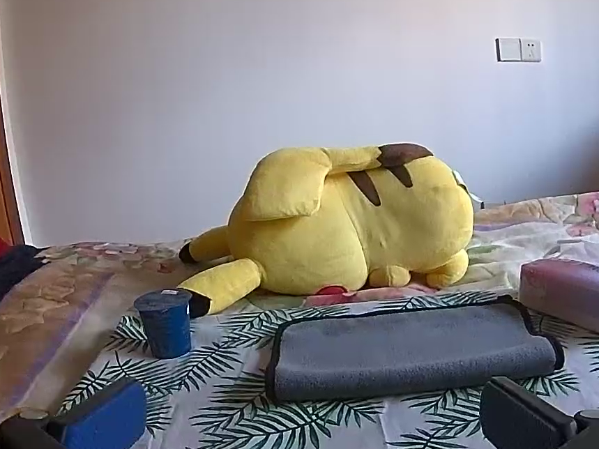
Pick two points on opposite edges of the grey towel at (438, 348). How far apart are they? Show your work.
Physical size ≈ 28.4 cm
Edge pixels: (268, 366), (545, 337)
Size in the image = √((545 − 268)² + (366 − 337)²) = 279 px
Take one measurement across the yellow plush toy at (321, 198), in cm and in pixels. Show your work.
Physical size ≈ 20.6 cm
Edge pixels: (316, 148), (331, 284)
Size in the image = √((331 − 316)² + (284 − 148)²) = 137 px
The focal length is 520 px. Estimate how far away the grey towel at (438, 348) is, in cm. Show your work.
Distance from the camera = focal length × physical size ÷ size in the image = 520 × 28.4 ÷ 279 = 52.9 cm
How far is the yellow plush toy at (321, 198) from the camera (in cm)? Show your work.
Distance from the camera = focal length × physical size ÷ size in the image = 520 × 20.6 ÷ 137 = 78.2 cm
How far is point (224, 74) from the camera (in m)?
1.67
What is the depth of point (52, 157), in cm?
174.7
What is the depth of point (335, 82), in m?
1.69
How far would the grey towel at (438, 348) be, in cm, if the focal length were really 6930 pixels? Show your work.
Distance from the camera = focal length × physical size ÷ size in the image = 6930 × 28.4 ÷ 279 = 705.4 cm
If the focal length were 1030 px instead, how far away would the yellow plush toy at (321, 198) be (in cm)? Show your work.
Distance from the camera = focal length × physical size ÷ size in the image = 1030 × 20.6 ÷ 137 = 154.9 cm
